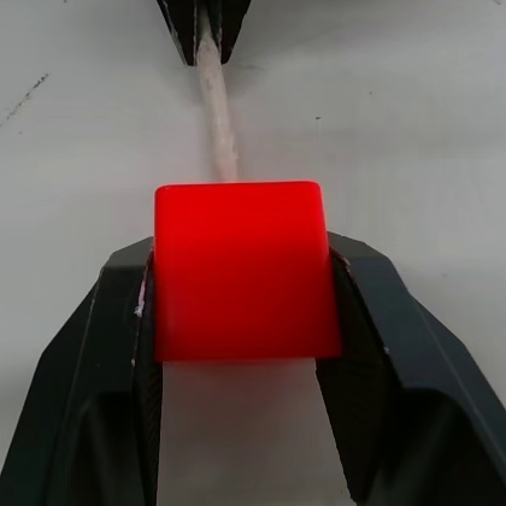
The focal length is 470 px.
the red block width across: 3cm
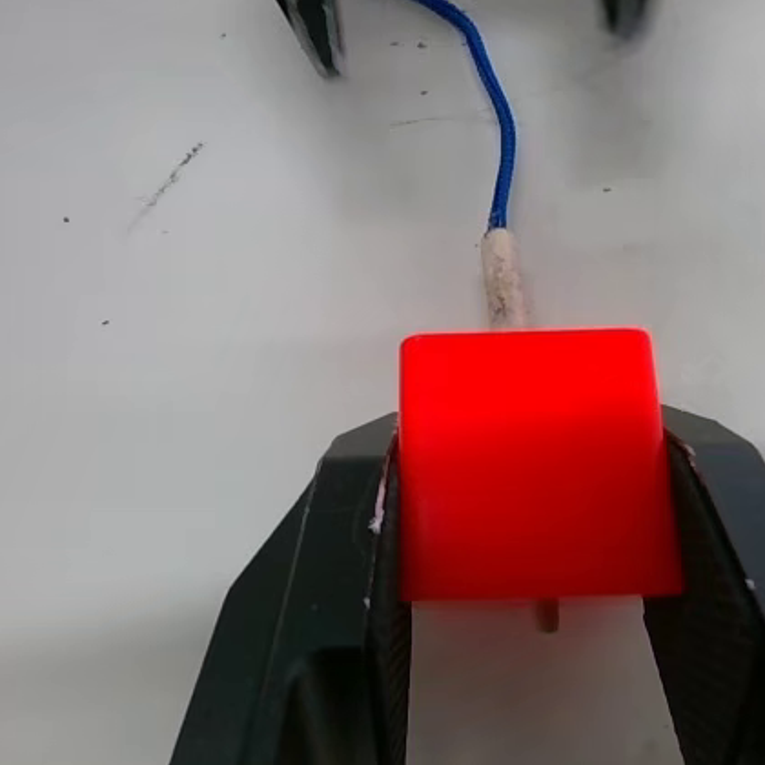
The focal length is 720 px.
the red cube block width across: 3cm
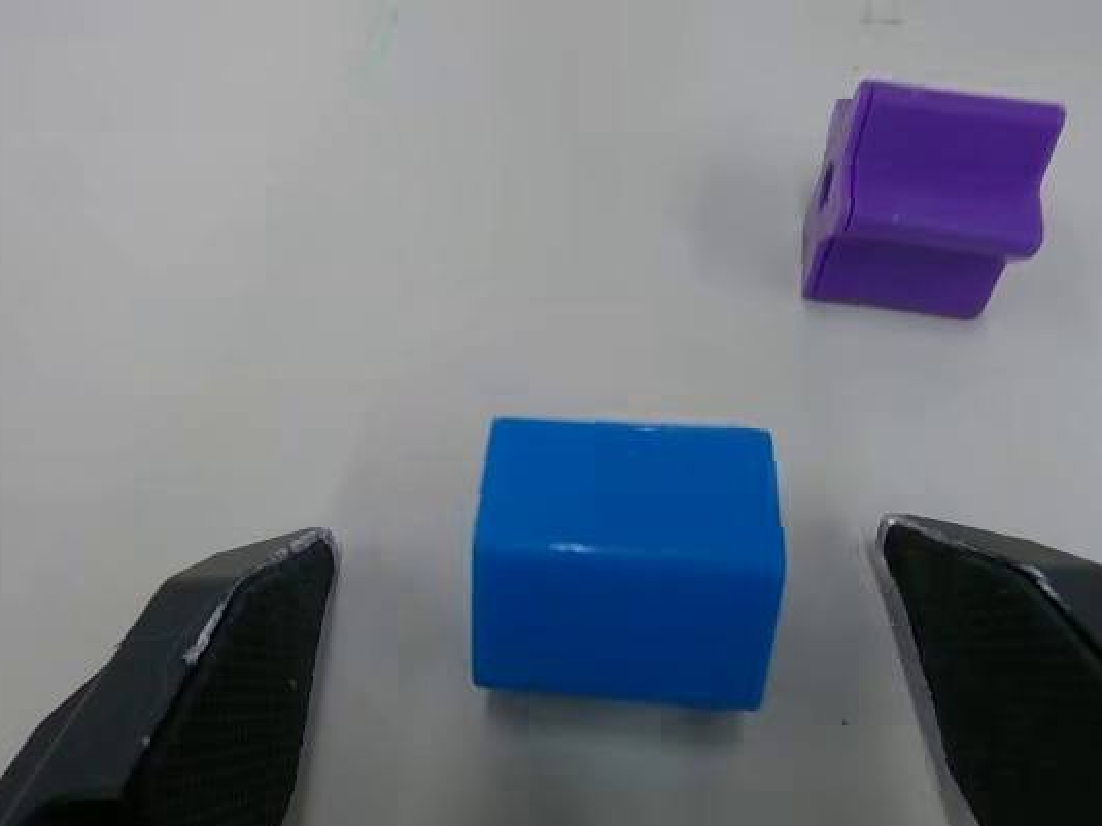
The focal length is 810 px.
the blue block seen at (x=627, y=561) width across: 3cm
